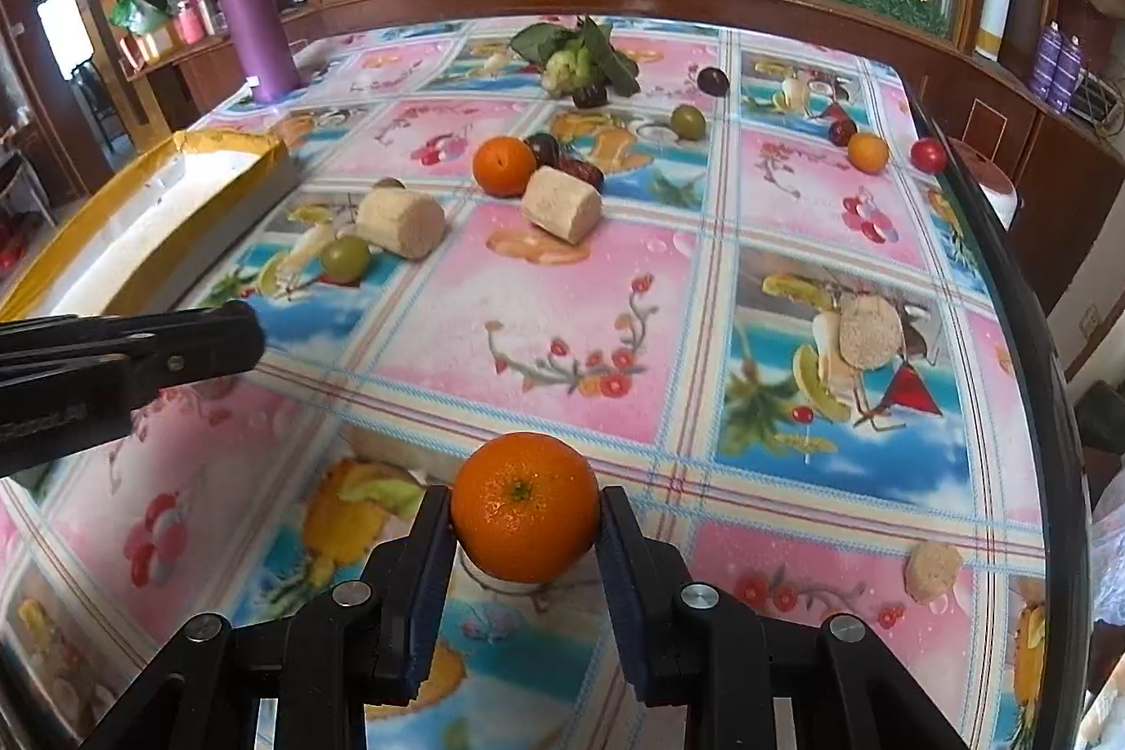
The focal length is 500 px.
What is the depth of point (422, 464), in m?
0.18
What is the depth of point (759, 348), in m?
0.20
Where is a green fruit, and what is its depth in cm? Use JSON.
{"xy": [343, 260], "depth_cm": 23.9}
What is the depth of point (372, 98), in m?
0.42
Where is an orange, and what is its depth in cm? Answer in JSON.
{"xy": [525, 496], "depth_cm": 10.0}
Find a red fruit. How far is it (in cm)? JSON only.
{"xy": [925, 164], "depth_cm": 27.4}
